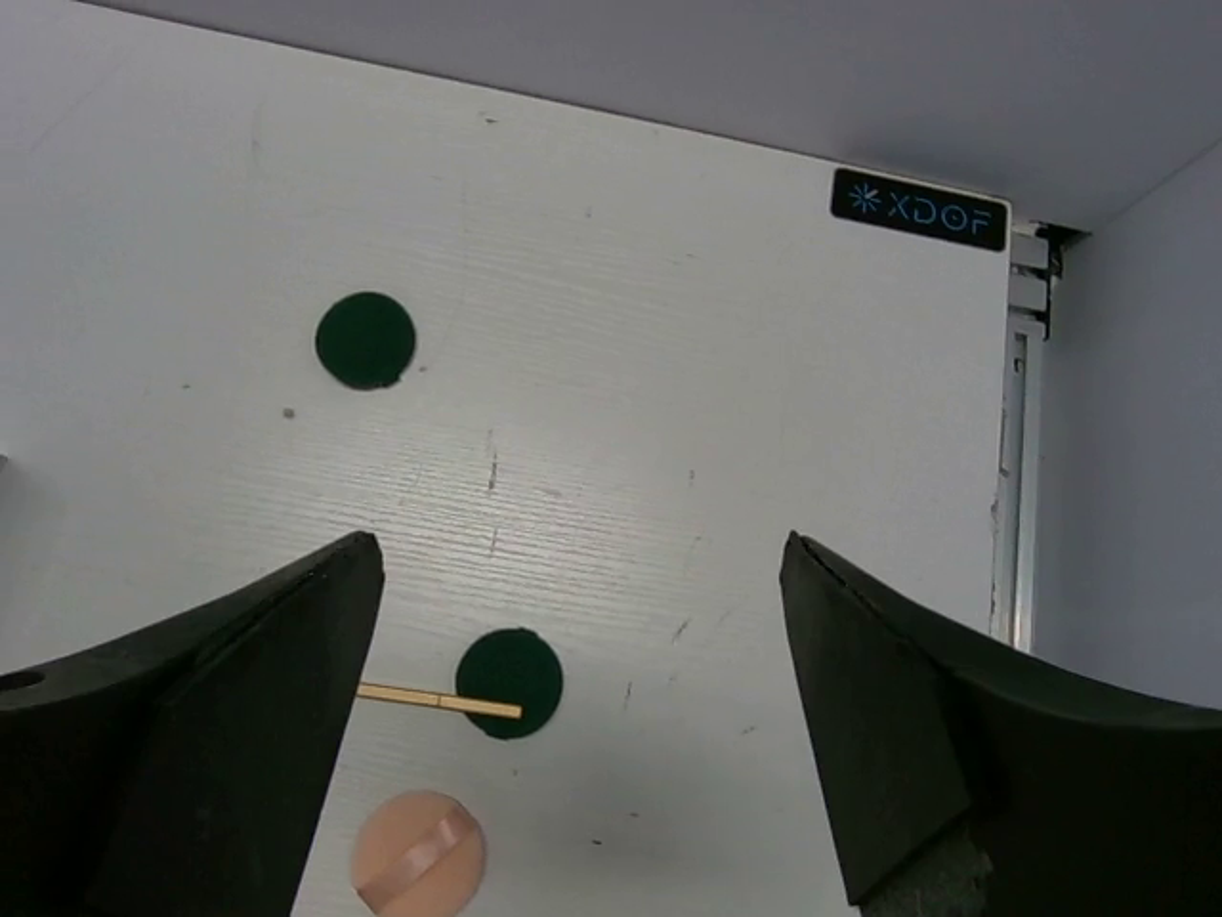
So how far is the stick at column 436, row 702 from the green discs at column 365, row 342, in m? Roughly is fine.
approx 0.19 metres
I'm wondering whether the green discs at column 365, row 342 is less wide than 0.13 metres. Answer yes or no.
Yes.
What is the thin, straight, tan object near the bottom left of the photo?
A thin stick
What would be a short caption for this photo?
Gripper above a white table with round discs
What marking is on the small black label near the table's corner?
It has a blue starburst symbol followed by the letters XDOF.
